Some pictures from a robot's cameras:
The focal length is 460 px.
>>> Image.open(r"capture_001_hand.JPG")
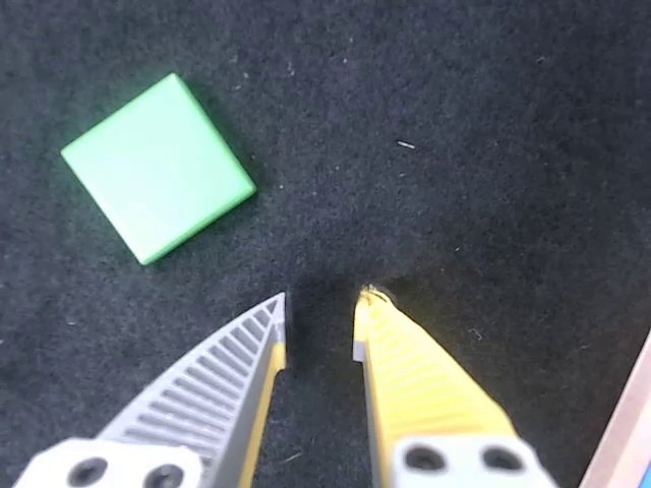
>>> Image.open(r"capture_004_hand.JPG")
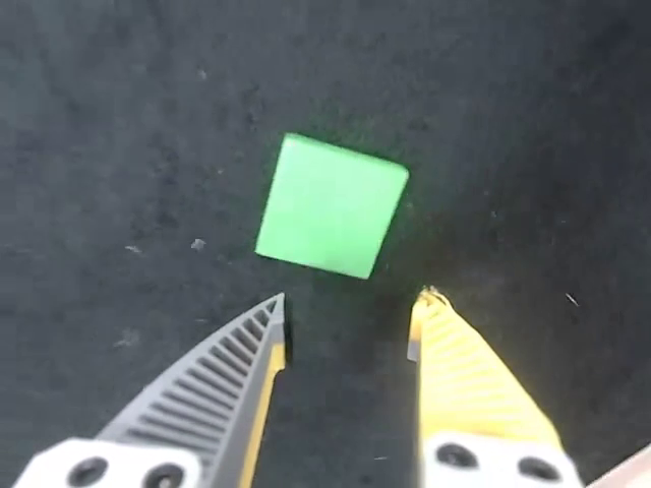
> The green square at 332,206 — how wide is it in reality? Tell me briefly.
35 millimeters
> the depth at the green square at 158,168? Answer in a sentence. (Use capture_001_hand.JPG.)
It's about 114 millimeters away.
